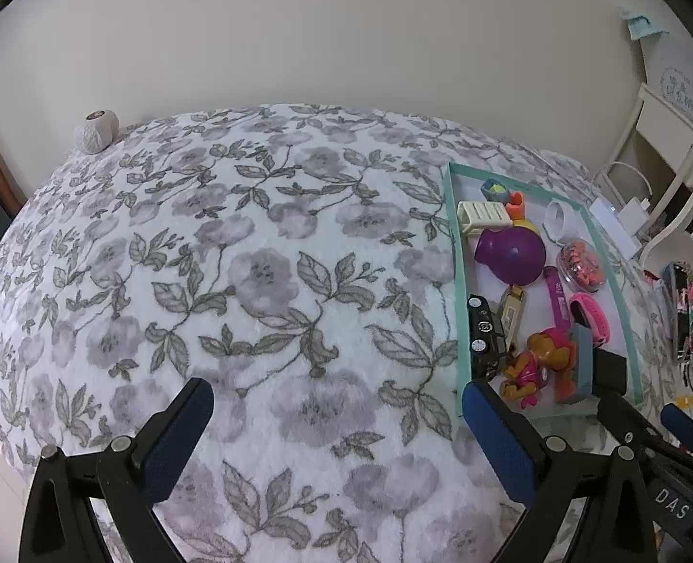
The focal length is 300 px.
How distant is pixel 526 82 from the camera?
1.291 ft

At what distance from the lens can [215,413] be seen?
194 mm

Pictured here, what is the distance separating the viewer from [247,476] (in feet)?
0.554

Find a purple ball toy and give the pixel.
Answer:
(510, 255)

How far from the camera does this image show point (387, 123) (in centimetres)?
44.7

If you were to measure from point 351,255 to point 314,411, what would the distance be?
0.486 ft

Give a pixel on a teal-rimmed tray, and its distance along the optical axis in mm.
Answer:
(458, 274), 257 mm

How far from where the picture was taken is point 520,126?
46.7cm

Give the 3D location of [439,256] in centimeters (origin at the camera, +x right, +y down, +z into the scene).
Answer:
(9.4, -2.5, 28.8)

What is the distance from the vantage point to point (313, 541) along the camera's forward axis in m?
0.144

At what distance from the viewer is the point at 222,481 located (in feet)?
0.537

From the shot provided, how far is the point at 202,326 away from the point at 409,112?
0.510m

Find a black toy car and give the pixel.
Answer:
[482,337]

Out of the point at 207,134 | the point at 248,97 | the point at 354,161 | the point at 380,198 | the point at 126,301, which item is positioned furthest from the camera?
the point at 248,97

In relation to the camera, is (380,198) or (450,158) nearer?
(380,198)

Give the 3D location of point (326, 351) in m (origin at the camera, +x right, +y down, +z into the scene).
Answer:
(-0.015, 0.055, 0.228)

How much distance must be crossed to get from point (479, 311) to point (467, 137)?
383 mm

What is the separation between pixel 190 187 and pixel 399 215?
0.893 feet

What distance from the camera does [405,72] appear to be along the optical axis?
0.434 metres

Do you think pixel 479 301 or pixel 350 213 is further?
pixel 350 213
